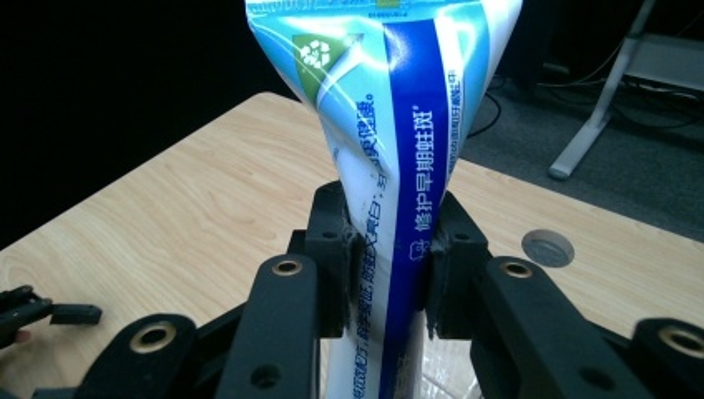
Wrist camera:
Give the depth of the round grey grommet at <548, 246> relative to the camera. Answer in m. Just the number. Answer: 0.378
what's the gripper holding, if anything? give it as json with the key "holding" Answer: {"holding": "blue and white tube with chinese text"}
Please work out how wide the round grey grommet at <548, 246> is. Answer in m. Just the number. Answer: 0.049
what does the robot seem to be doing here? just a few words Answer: picking up or moving a tube
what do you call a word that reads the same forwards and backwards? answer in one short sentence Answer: it's called a palindrome.
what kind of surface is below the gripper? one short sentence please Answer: it's a light wood-look table top.
